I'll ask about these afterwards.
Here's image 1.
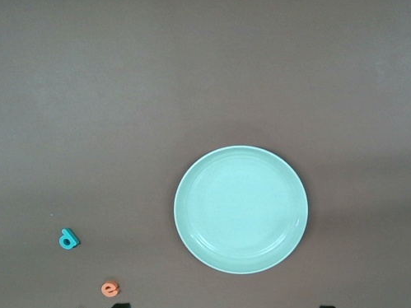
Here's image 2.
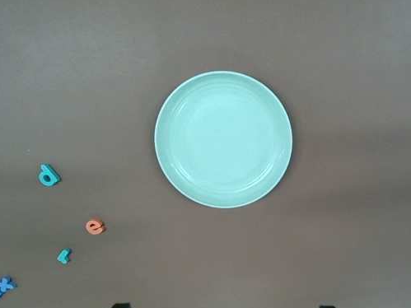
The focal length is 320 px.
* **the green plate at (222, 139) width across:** 199 millimetres.
